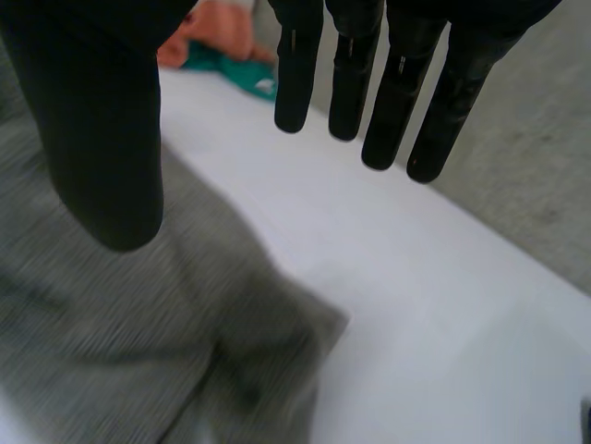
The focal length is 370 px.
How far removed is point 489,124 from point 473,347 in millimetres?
415

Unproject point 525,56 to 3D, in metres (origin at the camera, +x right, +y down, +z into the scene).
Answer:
(0.363, -0.252, 0.560)

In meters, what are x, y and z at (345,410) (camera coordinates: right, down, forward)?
(0.037, 0.133, 0.252)

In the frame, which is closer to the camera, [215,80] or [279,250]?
[279,250]

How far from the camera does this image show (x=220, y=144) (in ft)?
1.657

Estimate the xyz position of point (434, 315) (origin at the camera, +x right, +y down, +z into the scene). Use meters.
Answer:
(0.146, 0.099, 0.372)

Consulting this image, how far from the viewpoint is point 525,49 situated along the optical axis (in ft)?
1.831

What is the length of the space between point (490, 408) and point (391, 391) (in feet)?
0.315

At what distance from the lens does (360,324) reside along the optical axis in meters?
0.325

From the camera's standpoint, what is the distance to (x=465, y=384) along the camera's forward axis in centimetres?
31.2

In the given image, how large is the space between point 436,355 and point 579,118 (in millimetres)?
451

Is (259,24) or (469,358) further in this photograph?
(259,24)

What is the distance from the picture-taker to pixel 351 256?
1.327 feet

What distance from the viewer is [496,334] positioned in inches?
15.19

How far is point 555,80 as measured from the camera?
54.2 centimetres

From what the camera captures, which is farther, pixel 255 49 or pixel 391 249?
pixel 255 49

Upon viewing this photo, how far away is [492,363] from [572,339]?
0.576 ft

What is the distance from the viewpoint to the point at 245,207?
1.327 feet

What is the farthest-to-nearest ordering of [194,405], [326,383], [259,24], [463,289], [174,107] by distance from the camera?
[259,24] → [174,107] → [463,289] → [326,383] → [194,405]

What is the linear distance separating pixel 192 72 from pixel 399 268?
545 mm

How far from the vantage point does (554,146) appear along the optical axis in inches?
22.02

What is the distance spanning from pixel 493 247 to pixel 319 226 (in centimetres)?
32.8

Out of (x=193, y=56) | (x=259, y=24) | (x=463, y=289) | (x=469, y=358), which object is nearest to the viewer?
(x=469, y=358)
